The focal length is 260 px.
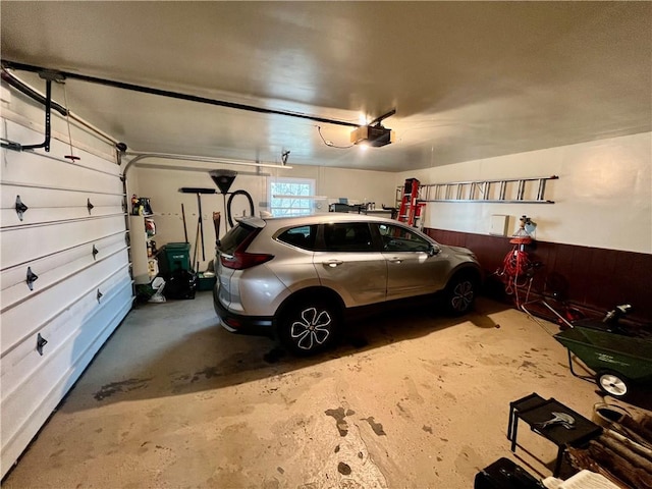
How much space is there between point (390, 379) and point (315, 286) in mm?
1060

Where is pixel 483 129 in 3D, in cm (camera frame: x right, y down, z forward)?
(176, -128, 294)

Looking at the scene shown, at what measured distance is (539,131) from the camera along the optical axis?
298 centimetres

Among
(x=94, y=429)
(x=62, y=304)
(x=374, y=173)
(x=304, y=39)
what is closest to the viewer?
(x=304, y=39)

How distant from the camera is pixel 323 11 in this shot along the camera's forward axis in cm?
116

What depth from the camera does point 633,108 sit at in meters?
2.22

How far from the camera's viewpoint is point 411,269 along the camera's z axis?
3.14 meters

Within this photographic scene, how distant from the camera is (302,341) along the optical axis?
2615 millimetres

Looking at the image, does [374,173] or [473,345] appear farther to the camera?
[374,173]

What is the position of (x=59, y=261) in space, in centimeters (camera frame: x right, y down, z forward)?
(-210, 13, 207)

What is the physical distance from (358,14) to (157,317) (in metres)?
3.91

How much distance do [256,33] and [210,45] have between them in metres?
0.29

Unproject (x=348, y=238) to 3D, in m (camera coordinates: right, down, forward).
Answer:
(0.25, -0.06, 2.88)

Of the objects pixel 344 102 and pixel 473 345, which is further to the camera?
pixel 473 345

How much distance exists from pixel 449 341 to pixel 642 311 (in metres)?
2.28

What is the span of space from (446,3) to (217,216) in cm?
474

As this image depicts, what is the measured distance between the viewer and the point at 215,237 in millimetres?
5113

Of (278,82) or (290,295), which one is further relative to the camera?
(290,295)

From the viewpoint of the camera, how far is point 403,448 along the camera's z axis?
1663mm

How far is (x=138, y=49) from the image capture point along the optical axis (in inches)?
57.6

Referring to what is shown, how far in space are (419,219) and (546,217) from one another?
2.41 meters

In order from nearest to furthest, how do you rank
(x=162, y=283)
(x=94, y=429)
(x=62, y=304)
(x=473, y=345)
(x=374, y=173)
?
(x=94, y=429) → (x=62, y=304) → (x=473, y=345) → (x=162, y=283) → (x=374, y=173)

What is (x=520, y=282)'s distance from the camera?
13.5 ft
